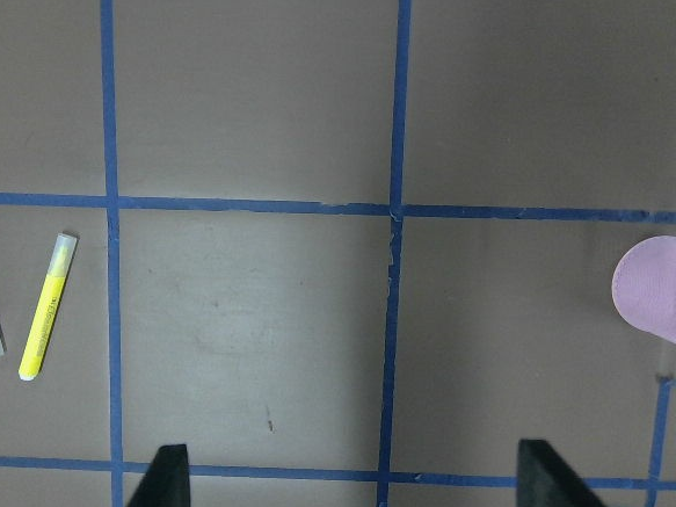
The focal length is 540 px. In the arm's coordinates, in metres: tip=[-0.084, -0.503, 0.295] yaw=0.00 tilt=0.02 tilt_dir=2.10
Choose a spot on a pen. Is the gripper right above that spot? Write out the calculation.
Pen: pixel (64, 250)
Spot straight below the gripper: (329, 295)
Gap right in the picture: about -0.225 m
Gap up in the picture: about 0.045 m
Picture right, in the arm's axes = (cos(yaw), sin(yaw)) = (cos(0.00), sin(0.00)) = (1.000, 0.000)
Picture up, in the arm's axes = (-sin(yaw), cos(yaw)) = (0.000, 1.000)
Move = gap right * picture right + gap up * picture up = -0.225 * (1.000, 0.000) + 0.045 * (0.000, 1.000) = (-0.225, 0.045) m
Target = tip + move = (-0.084, -0.503) + (-0.225, 0.045) = (-0.309, -0.458) m
Length of the move = sqrt((-0.225)^2 + 0.045^2) = 0.229 m
Lined up (within 0.02 m)? 0.229 >= 0.02, so no
